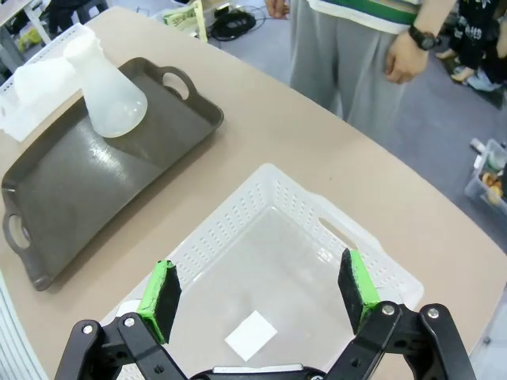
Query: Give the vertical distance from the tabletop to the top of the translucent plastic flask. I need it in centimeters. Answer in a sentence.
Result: Its top is 18 centimetres up.
